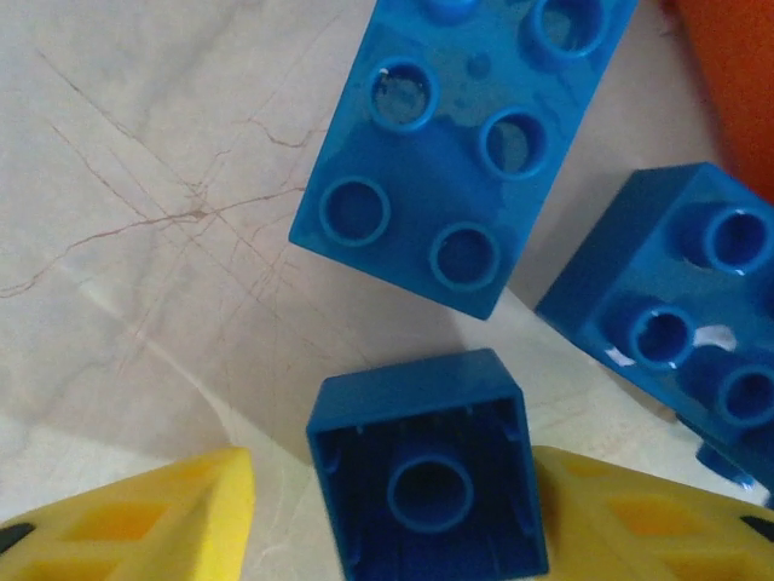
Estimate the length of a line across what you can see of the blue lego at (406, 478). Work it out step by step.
Real span: about 3.2 cm
Edge pixels: (323, 492), (532, 458)
Apparent span = sqrt((532 - 323)^2 + (492 - 458)^2) = 212 px
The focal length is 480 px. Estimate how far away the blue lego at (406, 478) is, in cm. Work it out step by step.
Distance from the camera = focal length * real span / apparent span = 480 * 3.2 / 212 = 7.2 cm
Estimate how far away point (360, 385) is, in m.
0.083
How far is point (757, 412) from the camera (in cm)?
6.8
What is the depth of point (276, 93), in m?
0.082
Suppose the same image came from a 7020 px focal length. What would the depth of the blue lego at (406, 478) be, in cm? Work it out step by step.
Distance from the camera = focal length * real span / apparent span = 7020 * 3.2 / 212 = 106.0 cm
